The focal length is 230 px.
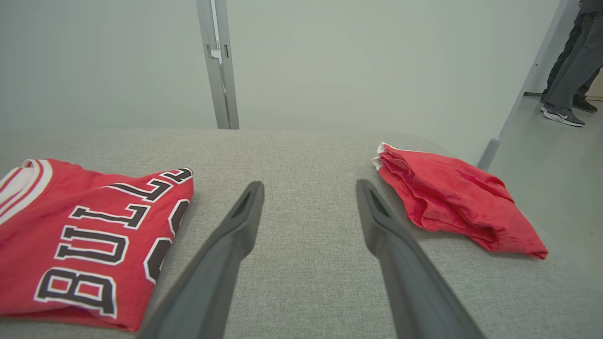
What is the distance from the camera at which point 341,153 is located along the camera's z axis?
398mm

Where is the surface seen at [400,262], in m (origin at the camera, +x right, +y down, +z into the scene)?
(0.030, 0.028, 0.069)

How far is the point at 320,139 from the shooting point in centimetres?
45.1

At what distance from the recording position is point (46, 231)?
7.39 inches

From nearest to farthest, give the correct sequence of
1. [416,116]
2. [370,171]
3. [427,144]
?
[370,171] → [427,144] → [416,116]

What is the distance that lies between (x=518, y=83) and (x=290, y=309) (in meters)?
0.998

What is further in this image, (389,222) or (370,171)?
(370,171)

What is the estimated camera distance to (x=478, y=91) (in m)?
0.751

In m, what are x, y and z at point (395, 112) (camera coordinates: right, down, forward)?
(0.322, -0.187, 0.783)

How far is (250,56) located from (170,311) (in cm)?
74.0

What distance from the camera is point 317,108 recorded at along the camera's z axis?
2.537 ft

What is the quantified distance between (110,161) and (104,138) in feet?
0.404

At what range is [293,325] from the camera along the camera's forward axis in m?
0.178

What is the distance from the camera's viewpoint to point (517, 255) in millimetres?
234

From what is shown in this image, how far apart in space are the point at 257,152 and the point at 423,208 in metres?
0.256

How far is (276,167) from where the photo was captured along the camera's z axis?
34.7 cm

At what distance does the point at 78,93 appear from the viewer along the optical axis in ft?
2.356

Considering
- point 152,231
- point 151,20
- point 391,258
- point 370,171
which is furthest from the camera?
point 151,20

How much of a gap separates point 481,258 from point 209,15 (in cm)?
77.8

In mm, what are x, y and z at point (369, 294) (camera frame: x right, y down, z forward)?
(59, 109, 197)

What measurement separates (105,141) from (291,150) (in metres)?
0.347

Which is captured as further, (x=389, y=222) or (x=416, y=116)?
(x=416, y=116)

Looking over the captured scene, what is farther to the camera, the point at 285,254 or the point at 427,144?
the point at 427,144
